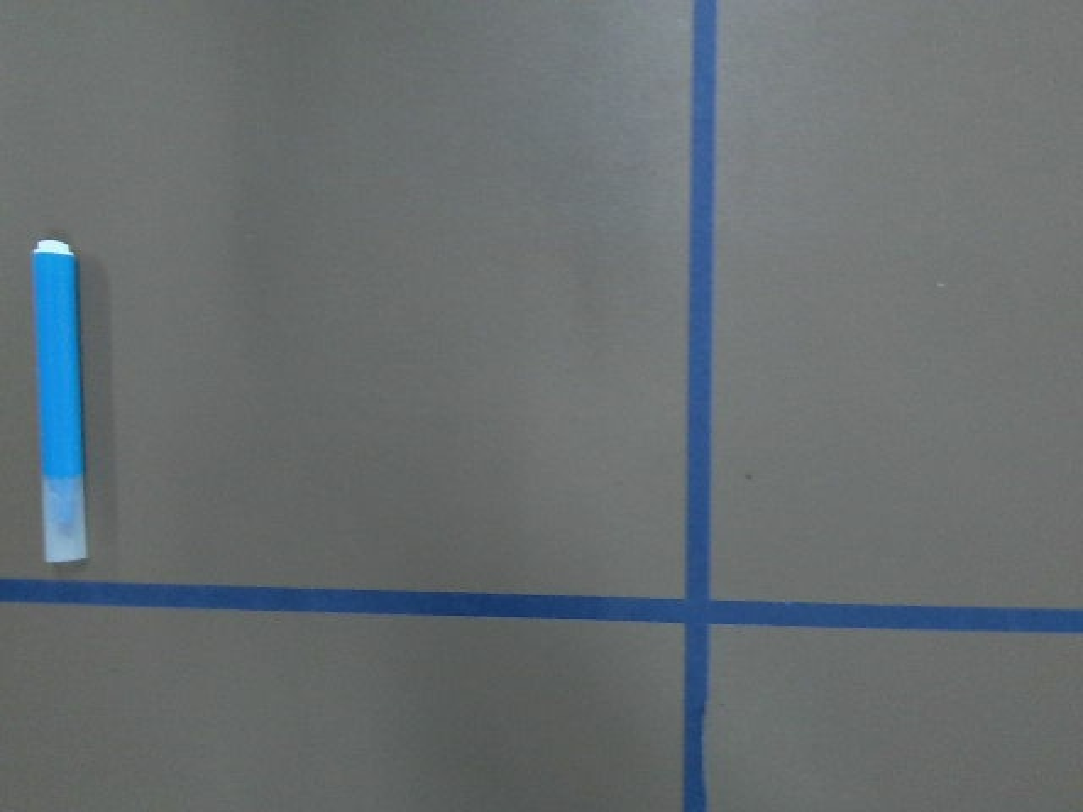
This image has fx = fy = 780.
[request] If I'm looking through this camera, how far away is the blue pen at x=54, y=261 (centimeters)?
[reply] 32.2 cm.
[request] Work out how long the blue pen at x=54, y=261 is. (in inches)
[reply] 5.4 in.
